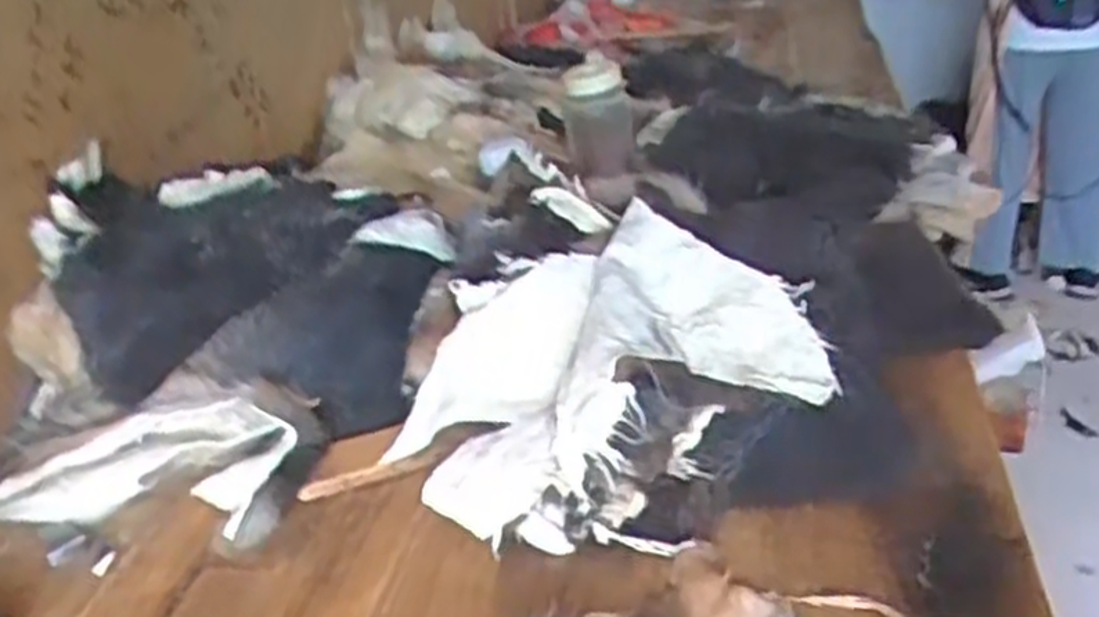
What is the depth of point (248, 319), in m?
0.805
